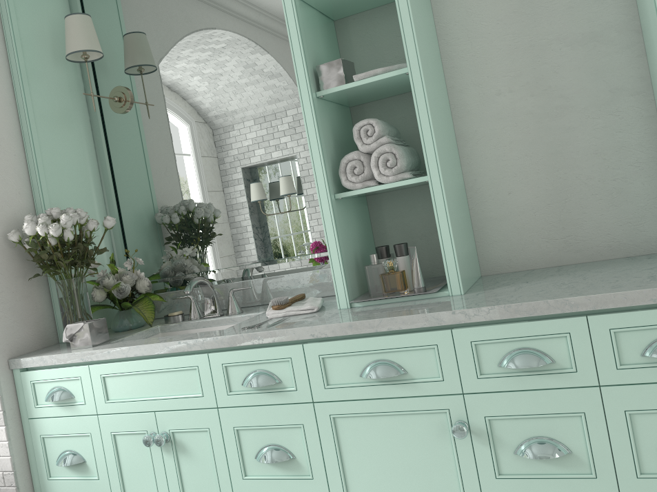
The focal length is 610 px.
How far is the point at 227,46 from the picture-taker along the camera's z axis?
117 inches

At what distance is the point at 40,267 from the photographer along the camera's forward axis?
2.75 m

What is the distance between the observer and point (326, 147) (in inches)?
96.0

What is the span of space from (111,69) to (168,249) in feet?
3.38

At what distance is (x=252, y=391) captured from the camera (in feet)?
7.51

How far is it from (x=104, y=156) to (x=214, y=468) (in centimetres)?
181

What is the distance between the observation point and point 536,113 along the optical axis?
248 centimetres

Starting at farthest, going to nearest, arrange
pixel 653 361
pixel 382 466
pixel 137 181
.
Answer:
pixel 137 181 → pixel 382 466 → pixel 653 361

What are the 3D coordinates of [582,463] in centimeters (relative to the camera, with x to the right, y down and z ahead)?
(76, 65, 188)

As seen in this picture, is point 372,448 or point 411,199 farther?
point 411,199

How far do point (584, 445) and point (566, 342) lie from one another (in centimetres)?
31

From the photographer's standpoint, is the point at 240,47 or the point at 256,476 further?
the point at 240,47

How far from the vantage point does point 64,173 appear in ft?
10.2

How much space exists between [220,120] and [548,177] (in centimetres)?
158

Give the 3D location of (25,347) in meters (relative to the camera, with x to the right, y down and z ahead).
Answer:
(-1.40, 0.47, 2.84)

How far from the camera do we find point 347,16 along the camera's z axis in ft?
8.96

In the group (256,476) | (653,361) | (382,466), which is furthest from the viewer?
(256,476)

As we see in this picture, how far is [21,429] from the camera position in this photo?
277 centimetres

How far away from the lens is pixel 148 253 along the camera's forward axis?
3.29 m

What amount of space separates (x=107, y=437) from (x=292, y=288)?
1030 millimetres

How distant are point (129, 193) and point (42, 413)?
1191mm

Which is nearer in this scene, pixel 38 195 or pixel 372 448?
pixel 372 448

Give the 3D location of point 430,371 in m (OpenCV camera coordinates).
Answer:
(0.33, 0.41, 2.03)
